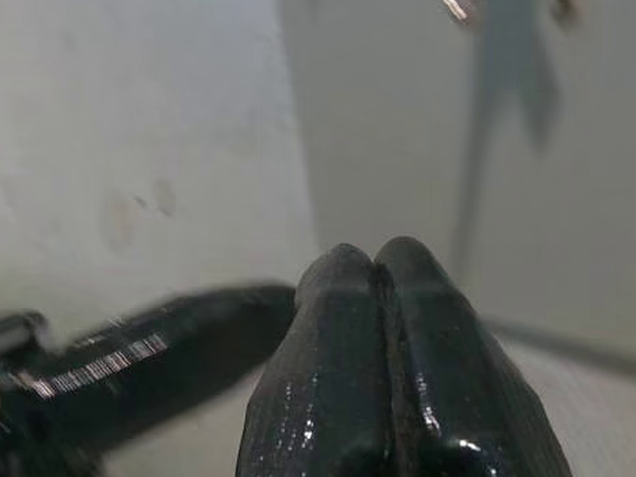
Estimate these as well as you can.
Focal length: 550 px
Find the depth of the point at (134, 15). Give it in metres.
The point at (134, 15) sits about 0.319 metres away.
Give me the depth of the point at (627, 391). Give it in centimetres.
Depth: 16.1 centimetres.
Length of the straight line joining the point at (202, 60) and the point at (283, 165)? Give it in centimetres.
7.5 centimetres
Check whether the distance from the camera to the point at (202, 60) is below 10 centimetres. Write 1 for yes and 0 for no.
0
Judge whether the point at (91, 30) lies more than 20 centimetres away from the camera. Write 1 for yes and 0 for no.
1
